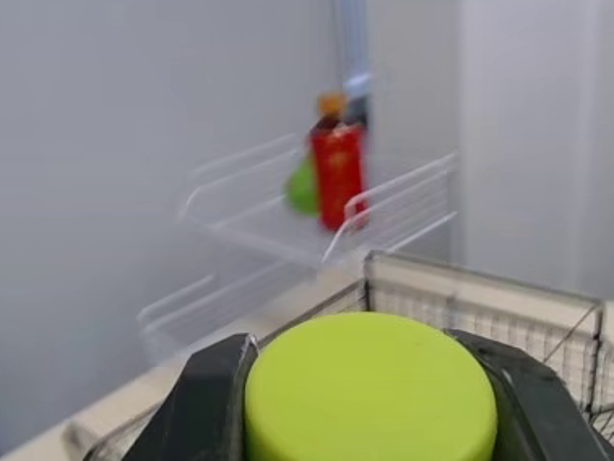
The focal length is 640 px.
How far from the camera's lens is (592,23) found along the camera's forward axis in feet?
3.465

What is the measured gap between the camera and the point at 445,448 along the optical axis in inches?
2.71

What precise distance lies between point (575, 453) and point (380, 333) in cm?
3.0

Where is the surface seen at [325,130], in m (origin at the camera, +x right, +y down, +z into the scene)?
(0.021, -0.111, 0.732)

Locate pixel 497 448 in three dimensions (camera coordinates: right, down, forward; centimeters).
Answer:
(2.2, 2.5, 7.3)

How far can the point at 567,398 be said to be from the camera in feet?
0.241

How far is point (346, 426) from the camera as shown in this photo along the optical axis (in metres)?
0.072

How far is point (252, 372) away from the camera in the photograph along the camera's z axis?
8.0 cm

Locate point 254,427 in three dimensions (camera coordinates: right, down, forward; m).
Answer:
(-0.006, 0.023, 0.073)

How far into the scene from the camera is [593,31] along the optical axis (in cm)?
105.7

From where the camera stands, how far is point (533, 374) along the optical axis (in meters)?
0.078

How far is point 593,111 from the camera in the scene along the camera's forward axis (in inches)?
42.81

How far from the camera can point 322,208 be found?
75.6 centimetres

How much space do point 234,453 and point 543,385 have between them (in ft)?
0.124

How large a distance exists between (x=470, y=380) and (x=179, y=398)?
0.036 m
